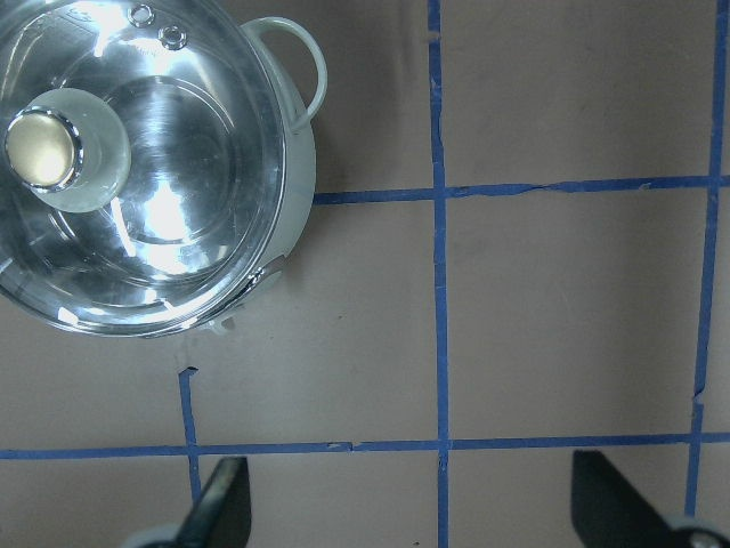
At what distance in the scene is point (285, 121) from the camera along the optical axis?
0.337 m

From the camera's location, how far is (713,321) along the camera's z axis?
0.475 m

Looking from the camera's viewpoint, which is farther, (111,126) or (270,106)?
(270,106)

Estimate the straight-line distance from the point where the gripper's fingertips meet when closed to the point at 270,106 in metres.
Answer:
0.249

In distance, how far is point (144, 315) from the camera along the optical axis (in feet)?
1.195

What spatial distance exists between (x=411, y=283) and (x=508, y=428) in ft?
0.549

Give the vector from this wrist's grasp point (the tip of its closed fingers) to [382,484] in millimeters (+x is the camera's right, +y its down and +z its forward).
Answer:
(3, 147, 357)

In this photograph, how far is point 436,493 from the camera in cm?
51.6

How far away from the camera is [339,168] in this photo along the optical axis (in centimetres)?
46.5

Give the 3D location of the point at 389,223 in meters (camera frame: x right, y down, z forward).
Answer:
(0.020, -0.045, 0.472)

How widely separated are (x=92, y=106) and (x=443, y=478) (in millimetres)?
428

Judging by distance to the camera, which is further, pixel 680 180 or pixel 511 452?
pixel 511 452

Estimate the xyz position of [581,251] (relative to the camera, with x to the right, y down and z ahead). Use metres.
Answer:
(0.189, -0.020, 0.469)

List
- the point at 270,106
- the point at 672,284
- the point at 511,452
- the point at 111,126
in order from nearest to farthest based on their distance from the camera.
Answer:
the point at 111,126 → the point at 270,106 → the point at 672,284 → the point at 511,452

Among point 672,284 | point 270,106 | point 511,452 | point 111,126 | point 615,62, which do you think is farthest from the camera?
point 511,452

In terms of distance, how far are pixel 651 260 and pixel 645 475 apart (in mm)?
207

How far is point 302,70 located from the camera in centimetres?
45.0

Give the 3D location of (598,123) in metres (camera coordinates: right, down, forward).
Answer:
(0.196, -0.127, 0.449)

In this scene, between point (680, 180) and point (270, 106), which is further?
point (680, 180)

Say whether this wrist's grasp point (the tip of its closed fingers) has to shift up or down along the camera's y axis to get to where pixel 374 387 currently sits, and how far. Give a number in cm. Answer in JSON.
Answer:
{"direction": "down", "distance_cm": 4.9}

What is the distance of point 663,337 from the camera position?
0.480 meters

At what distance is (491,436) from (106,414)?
37.2cm

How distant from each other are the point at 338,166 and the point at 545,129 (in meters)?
0.180

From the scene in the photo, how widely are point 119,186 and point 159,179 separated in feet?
0.301

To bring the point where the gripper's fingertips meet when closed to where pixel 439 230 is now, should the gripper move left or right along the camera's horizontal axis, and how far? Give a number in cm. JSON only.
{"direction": "right", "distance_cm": 5.2}

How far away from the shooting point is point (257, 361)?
0.500 m

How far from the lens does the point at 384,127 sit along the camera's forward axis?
1.499 feet
